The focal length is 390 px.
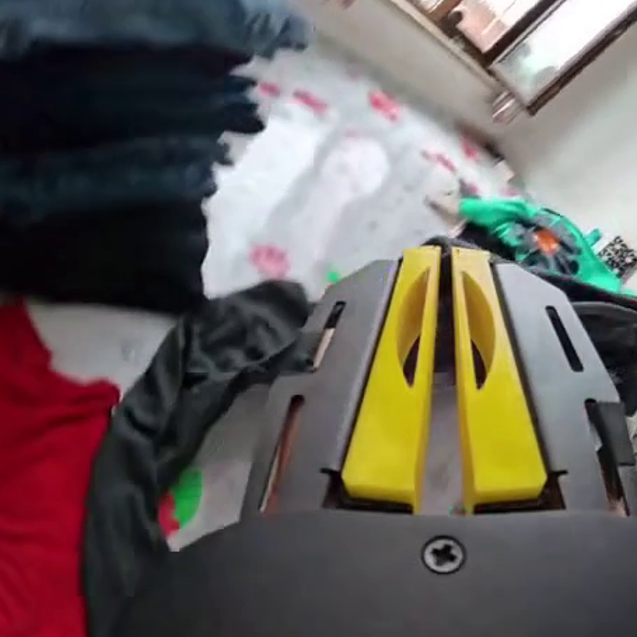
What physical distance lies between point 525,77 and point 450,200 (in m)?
1.520

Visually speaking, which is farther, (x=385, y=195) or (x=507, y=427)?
(x=385, y=195)

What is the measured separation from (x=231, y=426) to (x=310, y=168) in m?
0.677

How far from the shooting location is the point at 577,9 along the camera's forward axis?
1565mm

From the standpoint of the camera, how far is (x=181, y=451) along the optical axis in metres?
0.442

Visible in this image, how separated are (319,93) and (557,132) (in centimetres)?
184.1

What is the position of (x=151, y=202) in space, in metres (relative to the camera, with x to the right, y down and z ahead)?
(-0.213, -0.132, 0.469)

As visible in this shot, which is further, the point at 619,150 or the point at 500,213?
the point at 619,150

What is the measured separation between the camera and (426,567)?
50 millimetres

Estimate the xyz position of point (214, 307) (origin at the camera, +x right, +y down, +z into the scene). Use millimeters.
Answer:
(-140, -12, 538)

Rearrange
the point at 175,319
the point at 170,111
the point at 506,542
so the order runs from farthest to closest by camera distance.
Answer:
1. the point at 175,319
2. the point at 170,111
3. the point at 506,542

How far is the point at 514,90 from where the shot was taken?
6.180ft

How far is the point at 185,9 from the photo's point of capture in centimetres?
29.2

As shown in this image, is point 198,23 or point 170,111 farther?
point 170,111

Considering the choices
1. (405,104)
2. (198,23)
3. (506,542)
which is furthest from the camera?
(405,104)

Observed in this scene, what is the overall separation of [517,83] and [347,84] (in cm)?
129.0

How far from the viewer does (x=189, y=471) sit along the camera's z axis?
440 mm

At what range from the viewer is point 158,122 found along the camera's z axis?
416 mm

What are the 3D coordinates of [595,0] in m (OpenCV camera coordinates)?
(1.591, -1.982, 1.469)

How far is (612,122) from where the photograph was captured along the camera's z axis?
1.771 m

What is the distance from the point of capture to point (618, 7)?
1.393 meters

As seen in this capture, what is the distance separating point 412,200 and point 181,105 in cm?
89.7

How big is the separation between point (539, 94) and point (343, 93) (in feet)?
4.136
